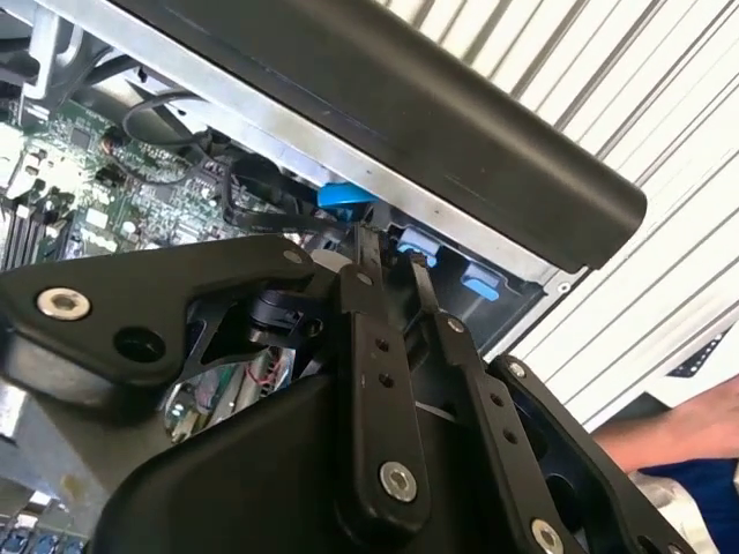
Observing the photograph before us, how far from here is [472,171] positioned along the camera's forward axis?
0.152 metres

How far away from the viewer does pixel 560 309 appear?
392 mm

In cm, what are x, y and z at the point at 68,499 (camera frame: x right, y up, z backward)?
(-4.2, -3.2, -6.4)

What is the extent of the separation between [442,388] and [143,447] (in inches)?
2.43

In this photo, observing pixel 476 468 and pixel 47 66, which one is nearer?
pixel 476 468

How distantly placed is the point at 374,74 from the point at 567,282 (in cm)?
10.6

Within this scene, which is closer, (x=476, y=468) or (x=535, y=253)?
(x=476, y=468)

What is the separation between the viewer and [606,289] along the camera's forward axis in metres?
0.378

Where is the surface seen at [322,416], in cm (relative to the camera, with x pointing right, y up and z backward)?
(-0.8, -2.4, -7.9)

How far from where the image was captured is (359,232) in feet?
0.503

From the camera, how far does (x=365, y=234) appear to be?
6.01 inches

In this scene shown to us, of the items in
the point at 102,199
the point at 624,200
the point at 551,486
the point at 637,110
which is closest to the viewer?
the point at 551,486

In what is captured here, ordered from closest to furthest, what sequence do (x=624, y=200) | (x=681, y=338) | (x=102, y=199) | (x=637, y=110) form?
(x=624, y=200)
(x=637, y=110)
(x=102, y=199)
(x=681, y=338)

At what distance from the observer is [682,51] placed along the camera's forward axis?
277 mm

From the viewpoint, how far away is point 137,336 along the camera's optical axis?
0.234ft

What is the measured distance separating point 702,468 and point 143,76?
78.1 cm

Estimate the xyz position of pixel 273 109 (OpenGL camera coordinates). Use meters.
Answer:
(-0.030, 0.052, -0.142)

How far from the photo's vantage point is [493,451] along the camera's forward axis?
0.258 feet

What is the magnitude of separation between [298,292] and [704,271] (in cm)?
38.8

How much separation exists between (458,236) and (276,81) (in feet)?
0.263

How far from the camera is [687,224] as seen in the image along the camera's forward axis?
0.342 m

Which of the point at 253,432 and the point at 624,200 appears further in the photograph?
the point at 624,200

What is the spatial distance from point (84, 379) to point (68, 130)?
0.303 meters
